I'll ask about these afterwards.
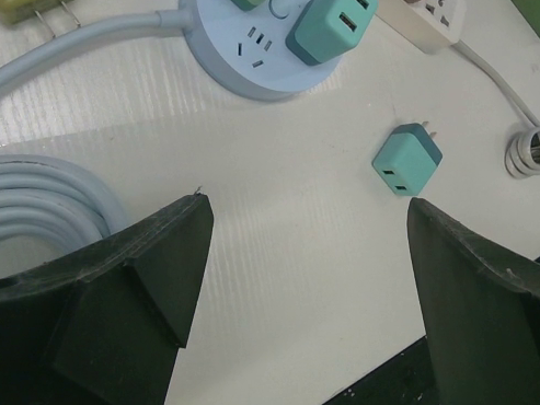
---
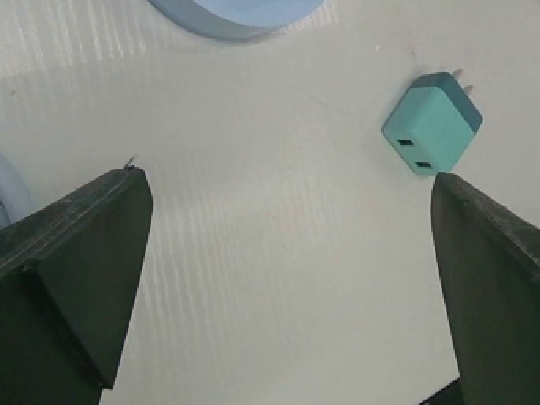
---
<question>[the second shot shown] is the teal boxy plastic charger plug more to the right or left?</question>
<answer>right</answer>
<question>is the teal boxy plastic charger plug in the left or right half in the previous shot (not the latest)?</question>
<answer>right</answer>
